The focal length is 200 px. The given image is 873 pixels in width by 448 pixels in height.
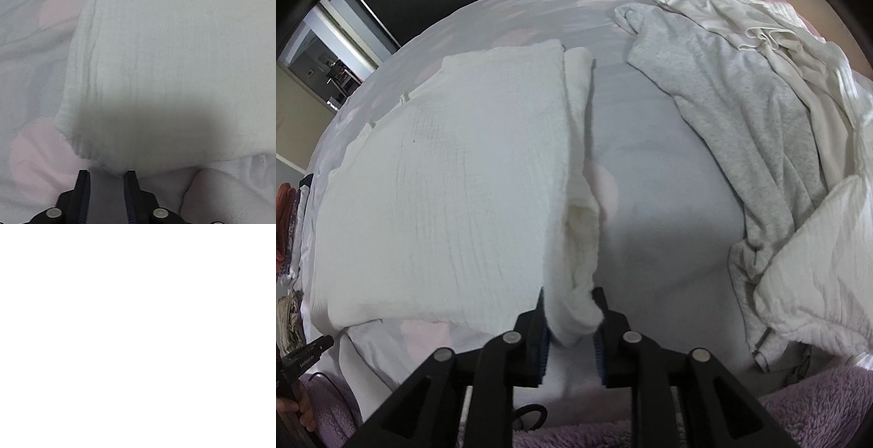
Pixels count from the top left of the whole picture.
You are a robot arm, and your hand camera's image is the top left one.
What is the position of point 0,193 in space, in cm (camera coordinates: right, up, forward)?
(-10.9, -6.6, 11.9)

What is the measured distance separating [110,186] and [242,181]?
9.6 centimetres

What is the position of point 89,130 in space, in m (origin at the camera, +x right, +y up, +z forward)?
(-0.032, -0.012, 0.124)

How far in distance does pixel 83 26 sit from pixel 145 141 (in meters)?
0.11

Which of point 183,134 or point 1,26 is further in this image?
point 1,26

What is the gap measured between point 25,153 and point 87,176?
6.2cm

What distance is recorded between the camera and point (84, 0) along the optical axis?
0.16 meters

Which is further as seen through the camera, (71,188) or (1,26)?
(1,26)

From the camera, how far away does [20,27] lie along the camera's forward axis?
15.4 cm

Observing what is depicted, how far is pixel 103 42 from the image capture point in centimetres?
14.4

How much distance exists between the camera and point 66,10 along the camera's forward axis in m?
0.16

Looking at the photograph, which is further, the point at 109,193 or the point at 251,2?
the point at 251,2

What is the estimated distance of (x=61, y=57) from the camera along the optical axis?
0.474 ft

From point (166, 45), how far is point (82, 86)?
0.229ft

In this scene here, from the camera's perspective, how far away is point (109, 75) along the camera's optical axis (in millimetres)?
136

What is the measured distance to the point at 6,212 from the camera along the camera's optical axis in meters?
0.12

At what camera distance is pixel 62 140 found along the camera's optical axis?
130 millimetres
